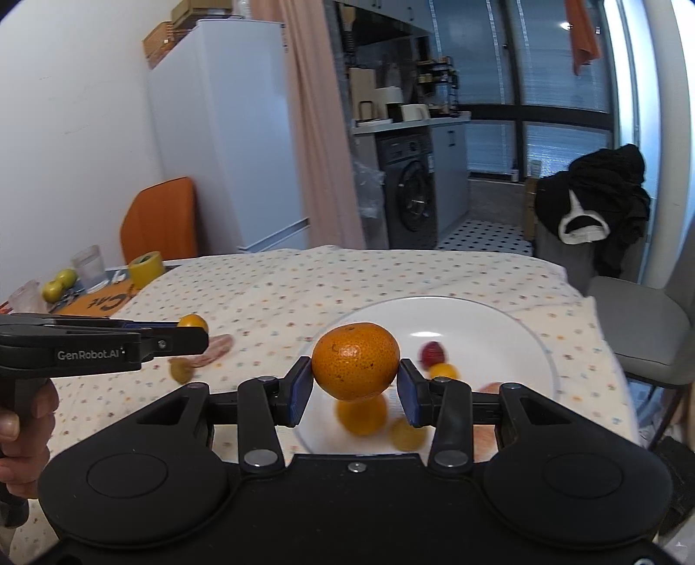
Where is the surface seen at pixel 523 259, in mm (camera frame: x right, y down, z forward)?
(251, -42, 444)

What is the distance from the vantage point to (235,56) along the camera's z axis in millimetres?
849

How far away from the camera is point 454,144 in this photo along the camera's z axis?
219.8cm

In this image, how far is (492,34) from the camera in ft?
6.115

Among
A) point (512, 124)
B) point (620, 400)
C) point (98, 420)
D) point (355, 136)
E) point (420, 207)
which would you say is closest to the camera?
point (620, 400)

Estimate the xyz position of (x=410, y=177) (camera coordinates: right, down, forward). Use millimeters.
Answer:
(309, -640, 1796)

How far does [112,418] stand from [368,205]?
4.710ft

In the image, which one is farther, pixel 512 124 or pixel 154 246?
pixel 512 124

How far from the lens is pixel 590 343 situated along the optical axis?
262 mm

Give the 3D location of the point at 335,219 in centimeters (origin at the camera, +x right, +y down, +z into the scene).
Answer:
(-9.0, -27.9, 131.3)

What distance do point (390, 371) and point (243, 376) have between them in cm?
22.4

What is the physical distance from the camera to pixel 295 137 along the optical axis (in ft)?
3.730

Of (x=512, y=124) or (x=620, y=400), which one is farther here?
(x=512, y=124)

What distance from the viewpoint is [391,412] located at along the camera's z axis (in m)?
0.239

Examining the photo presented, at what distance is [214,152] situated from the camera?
94.8cm

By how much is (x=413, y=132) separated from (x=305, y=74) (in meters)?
0.879

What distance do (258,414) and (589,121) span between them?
2.725 meters

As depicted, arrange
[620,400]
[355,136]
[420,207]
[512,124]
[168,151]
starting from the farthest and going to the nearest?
[512,124] > [420,207] > [355,136] > [168,151] > [620,400]

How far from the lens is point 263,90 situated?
0.981 m

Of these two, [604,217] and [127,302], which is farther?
[604,217]

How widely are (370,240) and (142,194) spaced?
3.729 ft

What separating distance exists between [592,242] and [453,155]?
1.603 metres

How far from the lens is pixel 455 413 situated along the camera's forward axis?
0.247 ft
